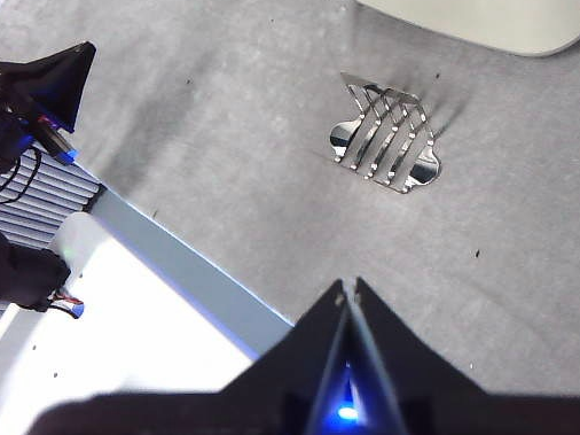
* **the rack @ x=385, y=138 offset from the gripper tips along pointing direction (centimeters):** 35.2
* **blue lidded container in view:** No
